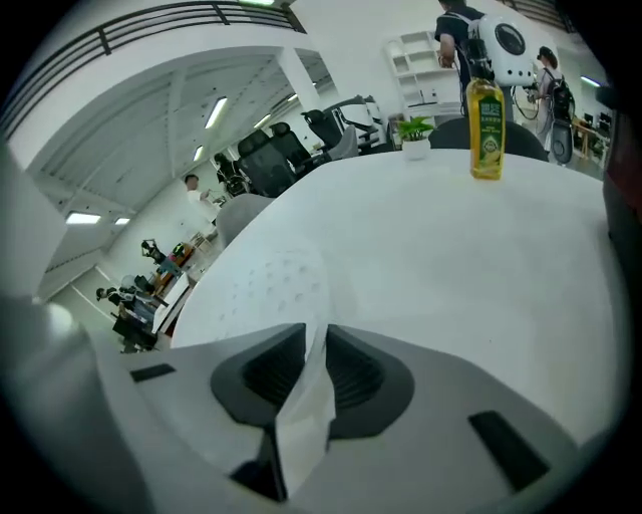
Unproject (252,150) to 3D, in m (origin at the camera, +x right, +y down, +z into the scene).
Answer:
(-0.707, -1.081, 1.335)

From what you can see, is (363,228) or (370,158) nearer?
(363,228)

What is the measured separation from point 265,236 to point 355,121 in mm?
2036

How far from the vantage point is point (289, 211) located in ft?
1.166

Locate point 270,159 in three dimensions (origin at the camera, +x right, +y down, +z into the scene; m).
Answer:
(-0.526, -1.003, 1.426)

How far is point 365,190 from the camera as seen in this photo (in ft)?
0.914

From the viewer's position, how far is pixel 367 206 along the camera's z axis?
0.789 feet

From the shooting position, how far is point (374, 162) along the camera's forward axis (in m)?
0.364

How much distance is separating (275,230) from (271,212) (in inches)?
4.56

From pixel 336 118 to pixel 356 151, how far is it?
968mm

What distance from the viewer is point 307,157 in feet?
5.996

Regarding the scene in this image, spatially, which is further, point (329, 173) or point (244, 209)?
point (244, 209)

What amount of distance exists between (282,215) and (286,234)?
0.095m

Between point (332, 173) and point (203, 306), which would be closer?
point (203, 306)

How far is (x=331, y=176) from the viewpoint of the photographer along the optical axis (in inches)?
15.93

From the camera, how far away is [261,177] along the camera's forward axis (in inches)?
58.18

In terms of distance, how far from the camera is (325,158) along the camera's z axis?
4.530 ft
